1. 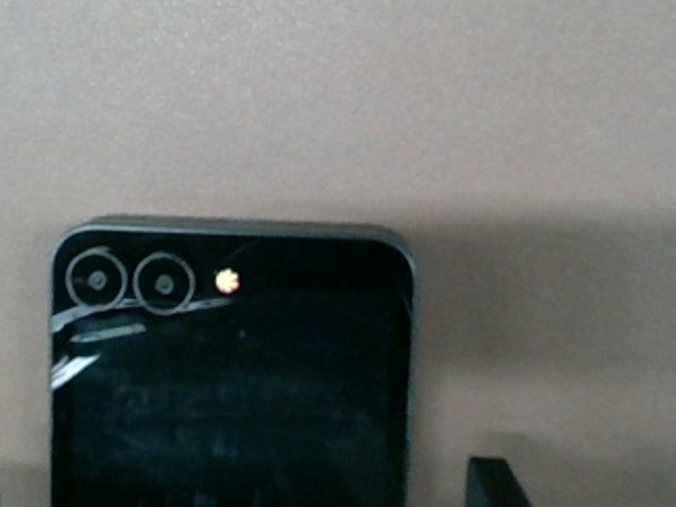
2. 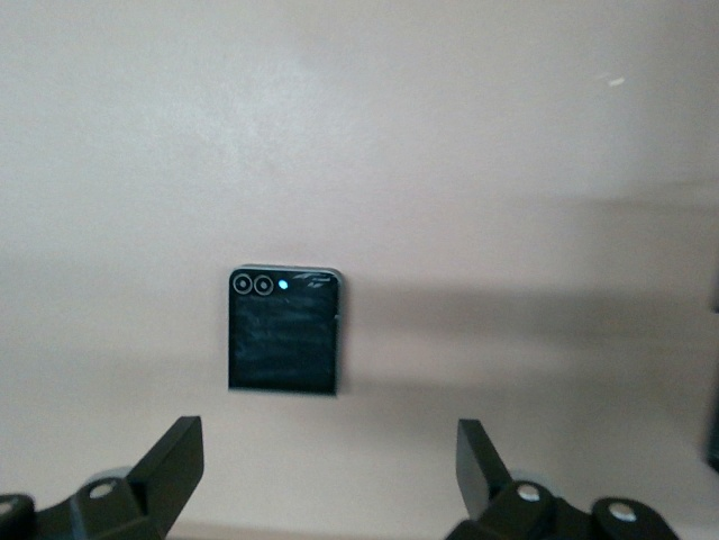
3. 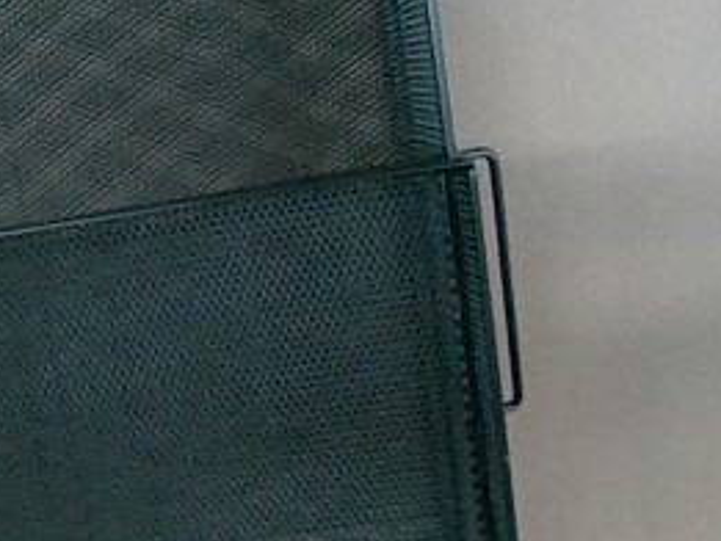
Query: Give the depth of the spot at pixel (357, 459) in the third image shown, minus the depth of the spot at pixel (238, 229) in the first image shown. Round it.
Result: 14 inches
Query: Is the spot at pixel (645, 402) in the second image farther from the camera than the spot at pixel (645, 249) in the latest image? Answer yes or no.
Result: no
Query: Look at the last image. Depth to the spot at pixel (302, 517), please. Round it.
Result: 20 inches
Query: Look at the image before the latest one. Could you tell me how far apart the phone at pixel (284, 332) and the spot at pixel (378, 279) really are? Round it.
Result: 3 inches
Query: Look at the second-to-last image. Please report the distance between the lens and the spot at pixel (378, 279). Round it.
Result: 11 inches
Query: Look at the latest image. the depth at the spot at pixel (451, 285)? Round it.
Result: 16 inches
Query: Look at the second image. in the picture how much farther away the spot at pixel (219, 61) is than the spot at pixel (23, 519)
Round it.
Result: 7 inches
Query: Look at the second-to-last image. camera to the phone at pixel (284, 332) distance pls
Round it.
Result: 11 inches
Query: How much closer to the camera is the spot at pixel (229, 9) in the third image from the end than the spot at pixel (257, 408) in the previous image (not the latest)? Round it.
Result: 6 inches
